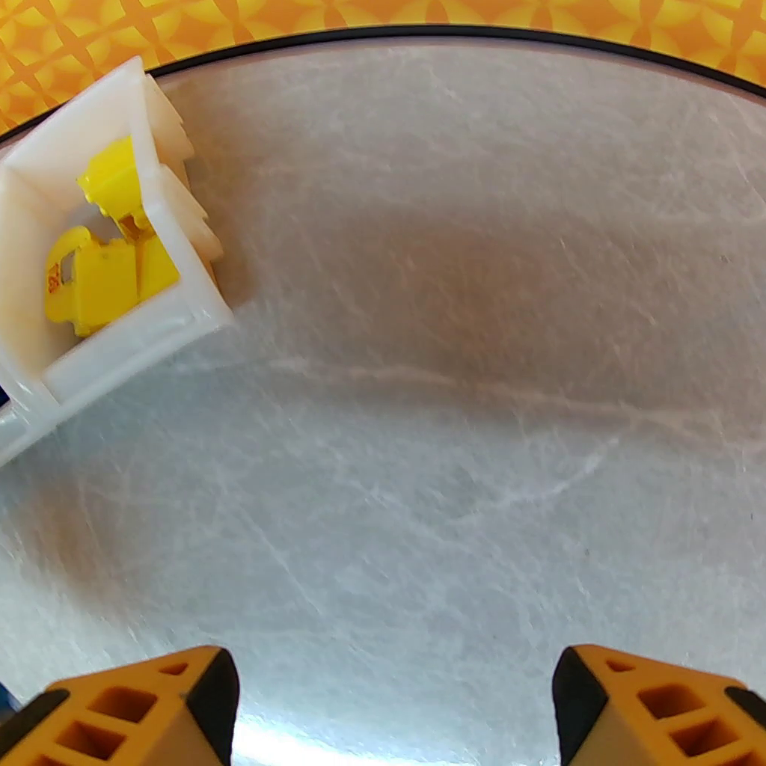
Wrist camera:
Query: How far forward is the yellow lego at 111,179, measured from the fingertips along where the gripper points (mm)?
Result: 193 mm.
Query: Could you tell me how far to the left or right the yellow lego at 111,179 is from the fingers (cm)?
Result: Left 14.9 cm.
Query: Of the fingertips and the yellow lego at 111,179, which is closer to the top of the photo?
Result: The yellow lego at 111,179.
